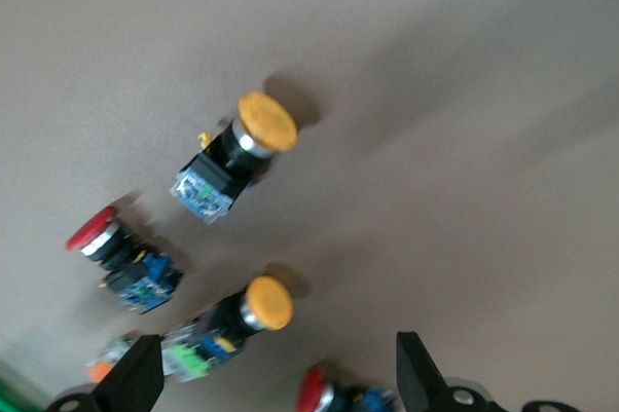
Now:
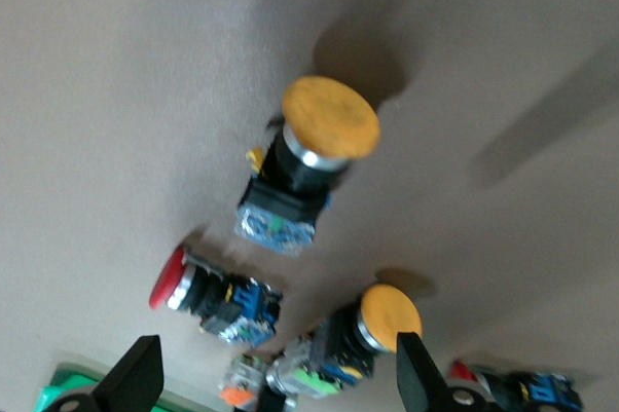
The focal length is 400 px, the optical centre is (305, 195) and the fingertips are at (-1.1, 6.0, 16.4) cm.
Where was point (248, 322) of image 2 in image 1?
[150, 283]
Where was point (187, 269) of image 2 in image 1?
[111, 225]
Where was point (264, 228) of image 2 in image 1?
[195, 193]
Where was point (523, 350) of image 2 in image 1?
[366, 362]
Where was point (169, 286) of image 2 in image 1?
[89, 235]
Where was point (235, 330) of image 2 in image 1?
[135, 290]
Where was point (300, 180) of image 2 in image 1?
[234, 160]
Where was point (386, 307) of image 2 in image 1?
[266, 293]
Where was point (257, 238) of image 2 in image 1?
[186, 201]
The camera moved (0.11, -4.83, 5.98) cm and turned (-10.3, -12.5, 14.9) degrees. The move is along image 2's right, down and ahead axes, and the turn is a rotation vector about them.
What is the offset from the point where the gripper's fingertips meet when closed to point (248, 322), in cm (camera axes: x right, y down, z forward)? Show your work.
Match in image 1: (150, 283)
Lens distortion: small
Without the rotation = (150, 283) rotated by (10.3, 12.5, -14.9) degrees = (262, 231)
Parallax in y = 231 - 322 = -91 px
Pixels from centre = 231 - 195 = 36 px
Depth = (focal length * move down - pixels from centre * move ahead) / parallax = (400 * (-4.83) - 36 * 5.98) / (-91) = (-1932 - 215.28) / (-91) = -2147.28 / (-91) = 23.6 cm
Right of the camera = (x - centre x) * depth / focal length = (248 - 305) * 23.6 / 400 = -3.4 cm
Down from the camera = (y - centre y) * depth / focal length = (322 - 195) * 23.6 / 400 = 7.5 cm
From the fingertips = (right, down, depth) - fingertips = (-3.4, 7.5, 23.6) - (-1.1, 6.0, 16.4) = (-2.3, 1.5, 7.2) cm
Between the fingers? no
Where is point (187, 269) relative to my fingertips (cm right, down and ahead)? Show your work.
Match in image 1: (111, 225)
Lens distortion: small
Without the rotation = (111, 225) rotated by (10.3, 12.5, -14.9) degrees = (214, 188)
Parallax in y = 188 - 269 = -81 px
Pixels from centre = 188 - 195 = -7 px
Depth = (focal length * move down - pixels from centre * move ahead) / parallax = (400 * (-4.83) - (-7) * 5.98) / (-81) = (-1932 - (-41.86)) / (-81) = -1890.14 / (-81) = 23.3 cm
Right of the camera = (x - centre x) * depth / focal length = (187 - 305) * 23.3 / 400 = -6.9 cm
Down from the camera = (y - centre y) * depth / focal length = (269 - 195) * 23.3 / 400 = 4.3 cm
From the fingertips = (right, down, depth) - fingertips = (-6.9, 4.3, 23.3) - (-1.1, 6.0, 16.4) = (-5.8, -1.7, 6.9) cm
Between the fingers? no
